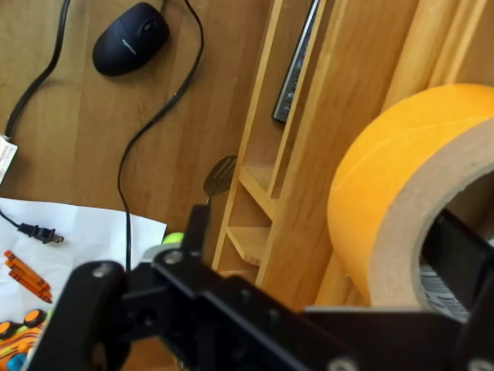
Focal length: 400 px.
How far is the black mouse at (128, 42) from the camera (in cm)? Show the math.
True size ≈ 10.7 cm
Opposite edges: (100, 72), (159, 12)
Apparent size = sqrt((159 - 100)^2 + (72 - 12)^2) = 84 px
Distance from the camera = focal length * true size / apparent size = 400 * 10.7 / 84 = 51.0 cm
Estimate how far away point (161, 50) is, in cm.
53.4
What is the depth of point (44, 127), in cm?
52.1
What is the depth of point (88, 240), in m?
0.598
